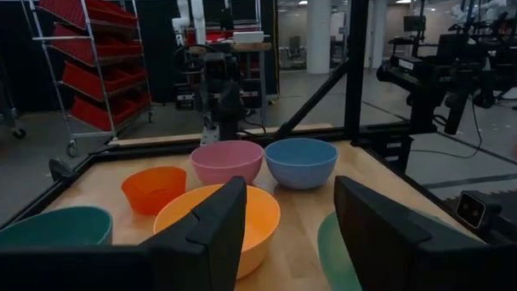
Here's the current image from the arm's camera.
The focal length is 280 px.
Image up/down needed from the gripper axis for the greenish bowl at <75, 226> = down
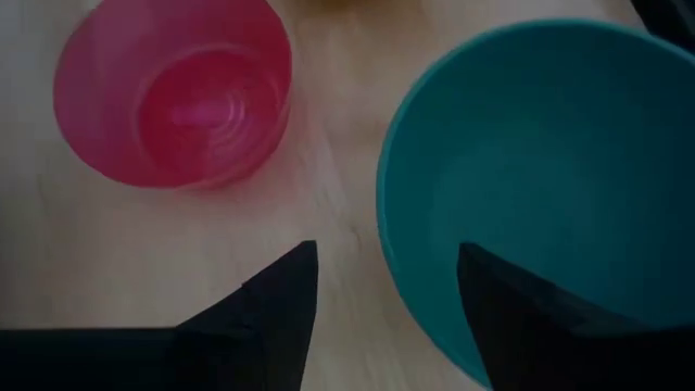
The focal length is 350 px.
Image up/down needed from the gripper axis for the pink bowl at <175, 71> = up
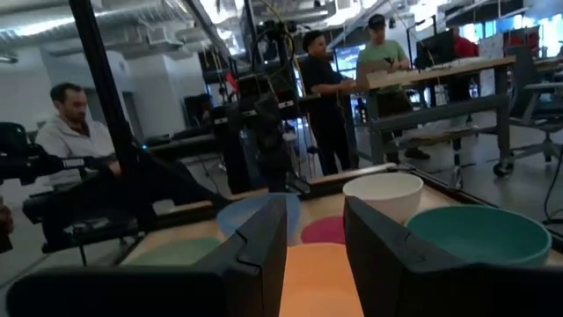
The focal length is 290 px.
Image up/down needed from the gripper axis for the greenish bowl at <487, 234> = down
